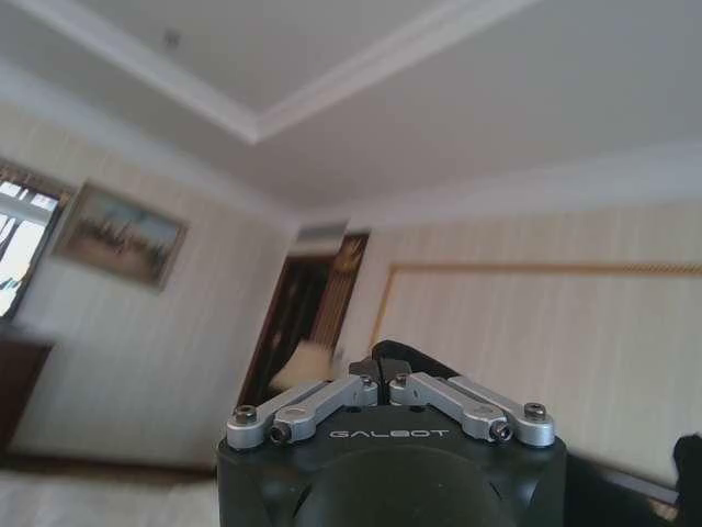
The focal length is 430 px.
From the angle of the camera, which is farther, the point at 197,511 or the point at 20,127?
the point at 20,127

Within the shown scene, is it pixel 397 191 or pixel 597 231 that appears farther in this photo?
pixel 397 191

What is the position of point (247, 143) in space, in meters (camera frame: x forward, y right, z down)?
(2.961, -0.726, -0.861)

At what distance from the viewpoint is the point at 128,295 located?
332.6 centimetres

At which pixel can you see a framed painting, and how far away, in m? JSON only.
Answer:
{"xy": [120, 234], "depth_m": 3.277}

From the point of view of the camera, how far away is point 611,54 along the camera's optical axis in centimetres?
147.2

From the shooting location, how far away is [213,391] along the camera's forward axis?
374.0cm

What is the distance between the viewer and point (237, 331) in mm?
3873

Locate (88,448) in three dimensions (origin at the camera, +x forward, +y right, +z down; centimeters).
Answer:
(316.2, -195.5, 132.4)

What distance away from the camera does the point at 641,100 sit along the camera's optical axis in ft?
5.364

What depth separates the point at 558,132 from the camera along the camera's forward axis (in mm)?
1948

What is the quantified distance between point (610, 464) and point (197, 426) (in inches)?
123.22

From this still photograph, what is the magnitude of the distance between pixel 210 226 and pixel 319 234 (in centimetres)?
94.4

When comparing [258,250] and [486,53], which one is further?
[258,250]

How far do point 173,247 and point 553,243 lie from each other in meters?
2.824

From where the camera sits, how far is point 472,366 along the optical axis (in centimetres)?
219.5

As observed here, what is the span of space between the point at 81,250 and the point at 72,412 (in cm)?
117.0

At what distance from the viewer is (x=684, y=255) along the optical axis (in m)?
1.677
